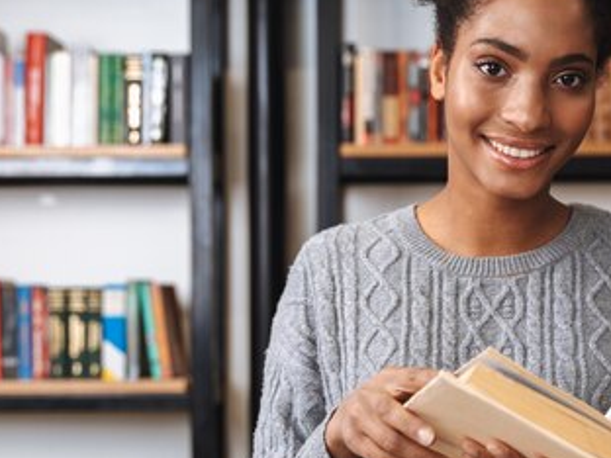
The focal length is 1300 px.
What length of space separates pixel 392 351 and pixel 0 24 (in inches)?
85.9

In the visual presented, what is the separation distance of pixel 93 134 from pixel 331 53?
0.54 metres

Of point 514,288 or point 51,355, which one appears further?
point 51,355

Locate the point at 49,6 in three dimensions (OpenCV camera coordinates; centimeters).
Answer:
(-60, -52, 309)

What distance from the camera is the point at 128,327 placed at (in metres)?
2.76

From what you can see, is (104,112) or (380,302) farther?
(104,112)

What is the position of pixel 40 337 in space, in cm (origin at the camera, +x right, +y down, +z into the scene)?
(-56, 23, 276)

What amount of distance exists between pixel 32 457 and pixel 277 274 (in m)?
0.72

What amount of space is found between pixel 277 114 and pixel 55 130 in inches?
19.5

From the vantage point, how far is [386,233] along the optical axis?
3.93 feet

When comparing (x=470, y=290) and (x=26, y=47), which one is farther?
(x=26, y=47)

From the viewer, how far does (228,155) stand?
304cm

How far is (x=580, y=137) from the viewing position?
3.57 feet

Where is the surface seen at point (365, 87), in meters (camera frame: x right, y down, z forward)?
(0.13, -0.30, 2.78)

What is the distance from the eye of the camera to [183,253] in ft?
9.98

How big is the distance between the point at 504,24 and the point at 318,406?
0.37 meters

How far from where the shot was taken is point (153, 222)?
3046 millimetres

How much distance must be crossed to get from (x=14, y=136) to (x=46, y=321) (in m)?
0.40

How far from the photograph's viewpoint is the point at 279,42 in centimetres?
297

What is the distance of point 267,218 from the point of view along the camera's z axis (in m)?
2.87

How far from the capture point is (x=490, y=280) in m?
1.14
